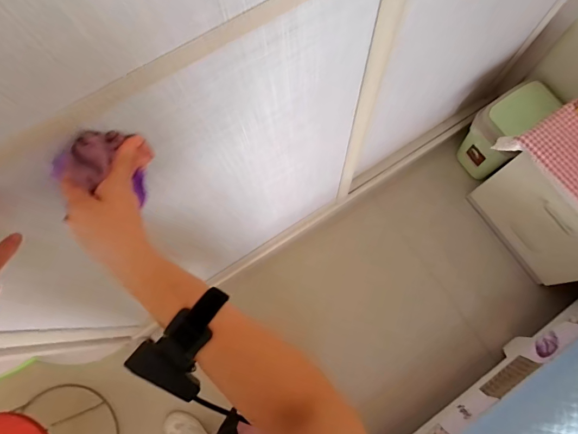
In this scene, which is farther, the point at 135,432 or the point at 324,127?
the point at 135,432

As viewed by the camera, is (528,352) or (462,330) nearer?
(528,352)

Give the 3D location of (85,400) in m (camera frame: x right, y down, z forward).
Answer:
(-0.684, 0.620, 1.280)

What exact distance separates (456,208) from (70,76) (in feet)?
4.483

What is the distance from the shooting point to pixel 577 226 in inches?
36.79

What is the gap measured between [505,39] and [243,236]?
36.14 inches

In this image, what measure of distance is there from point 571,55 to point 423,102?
1.373 feet

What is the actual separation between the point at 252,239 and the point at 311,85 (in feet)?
2.101

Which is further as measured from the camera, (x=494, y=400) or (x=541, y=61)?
(x=541, y=61)

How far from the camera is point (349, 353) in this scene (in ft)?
5.676

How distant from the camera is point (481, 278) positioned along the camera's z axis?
1.339 metres

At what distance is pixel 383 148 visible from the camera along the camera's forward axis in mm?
1254

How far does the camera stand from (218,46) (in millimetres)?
387

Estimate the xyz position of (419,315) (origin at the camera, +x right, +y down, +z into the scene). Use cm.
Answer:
(55.1, 41.5, 152.4)

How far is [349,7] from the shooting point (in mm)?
452

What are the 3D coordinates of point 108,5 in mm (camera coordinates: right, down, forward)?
(-137, -162, 289)

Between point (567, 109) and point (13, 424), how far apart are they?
5.599 ft

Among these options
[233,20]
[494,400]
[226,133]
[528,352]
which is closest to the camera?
[233,20]

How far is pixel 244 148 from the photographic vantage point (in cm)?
60.7

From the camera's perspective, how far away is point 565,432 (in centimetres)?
76.6

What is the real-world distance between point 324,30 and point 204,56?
6.66 inches

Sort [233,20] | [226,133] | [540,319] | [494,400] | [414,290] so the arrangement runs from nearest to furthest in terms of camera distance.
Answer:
1. [233,20]
2. [226,133]
3. [494,400]
4. [540,319]
5. [414,290]

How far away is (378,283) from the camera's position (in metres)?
1.706
